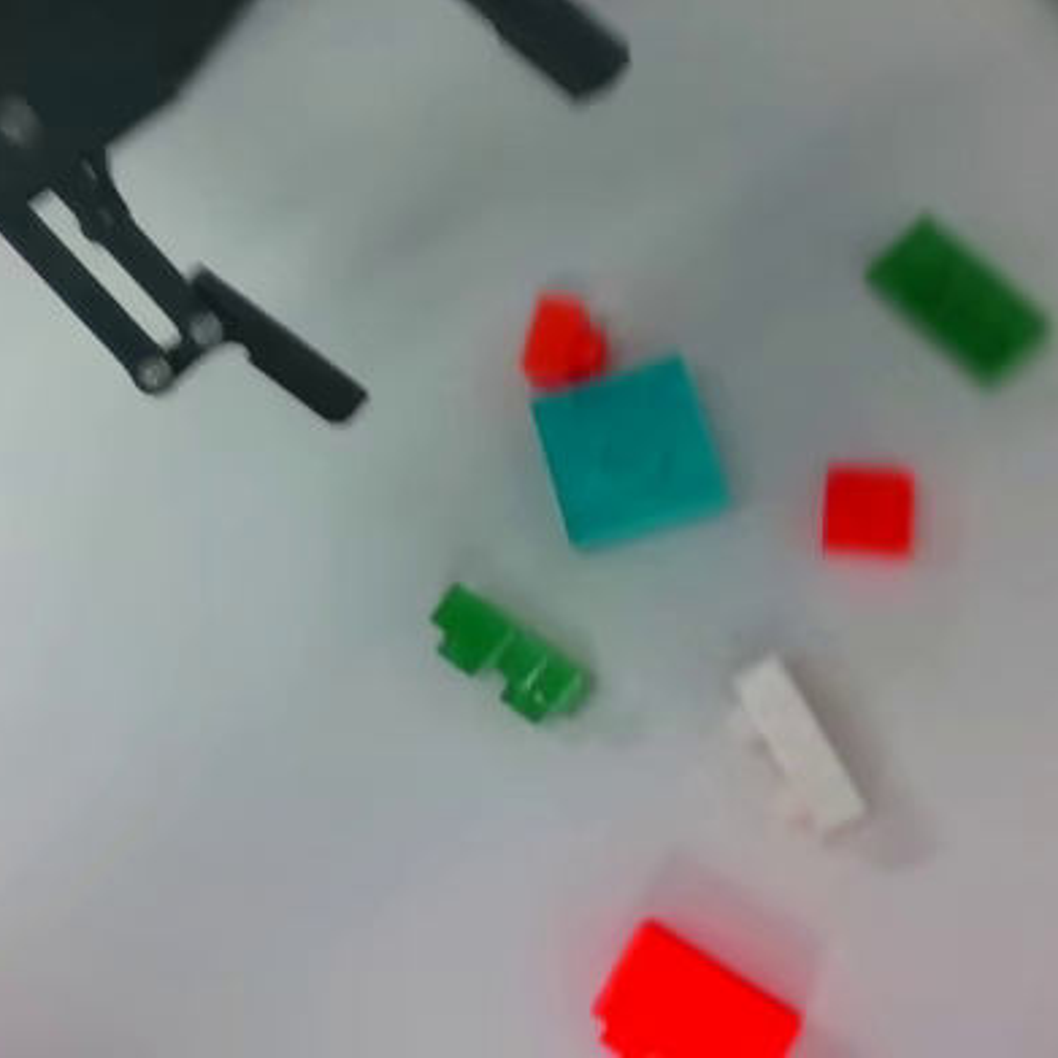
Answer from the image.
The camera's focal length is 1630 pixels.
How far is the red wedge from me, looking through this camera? 289 millimeters
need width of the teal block 32 millimeters
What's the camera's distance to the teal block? 319 millimeters
